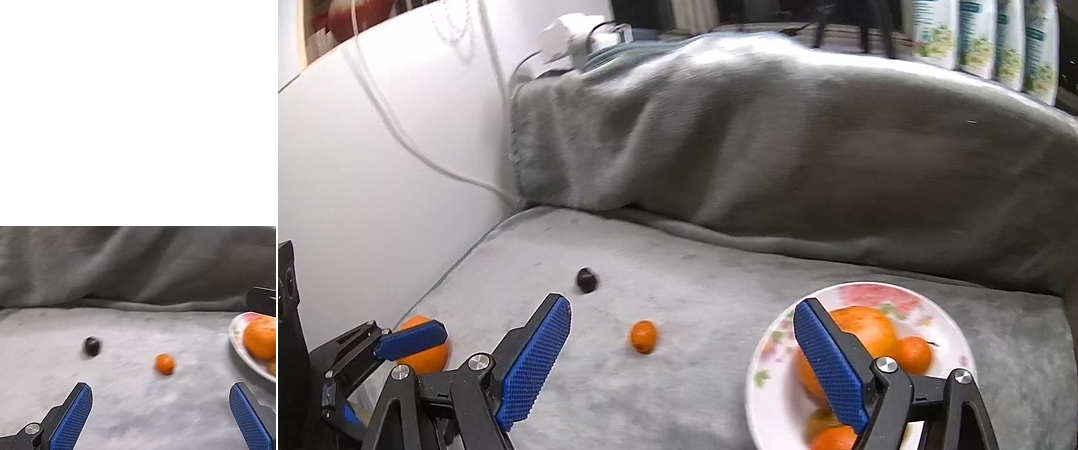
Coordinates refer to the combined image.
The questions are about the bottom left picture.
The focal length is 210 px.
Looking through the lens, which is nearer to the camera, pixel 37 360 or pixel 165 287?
pixel 37 360

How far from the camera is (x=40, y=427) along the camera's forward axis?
0.079 m

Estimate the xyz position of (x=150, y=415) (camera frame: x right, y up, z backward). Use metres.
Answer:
(0.012, -0.085, -0.220)

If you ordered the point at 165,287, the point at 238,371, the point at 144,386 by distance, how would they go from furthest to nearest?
1. the point at 165,287
2. the point at 238,371
3. the point at 144,386

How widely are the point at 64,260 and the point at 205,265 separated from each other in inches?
9.29

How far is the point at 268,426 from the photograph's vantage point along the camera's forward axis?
0.071 m

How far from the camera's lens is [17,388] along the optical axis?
0.757 feet

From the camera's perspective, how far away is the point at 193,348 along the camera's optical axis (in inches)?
12.04

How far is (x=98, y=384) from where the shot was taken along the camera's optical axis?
0.250 m

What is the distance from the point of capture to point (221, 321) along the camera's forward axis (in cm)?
36.3

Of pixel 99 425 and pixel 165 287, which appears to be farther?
pixel 165 287

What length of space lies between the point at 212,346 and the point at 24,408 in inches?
10.78

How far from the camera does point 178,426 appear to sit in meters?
0.209

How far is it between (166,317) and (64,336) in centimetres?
17.3

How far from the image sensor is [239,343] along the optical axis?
0.936 feet

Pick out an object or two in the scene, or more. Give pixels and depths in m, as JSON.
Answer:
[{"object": "dark round fruit", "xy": [92, 346], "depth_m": 0.281}]

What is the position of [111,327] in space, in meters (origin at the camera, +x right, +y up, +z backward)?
(-0.043, 0.017, -0.335)

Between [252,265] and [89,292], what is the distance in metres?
0.304
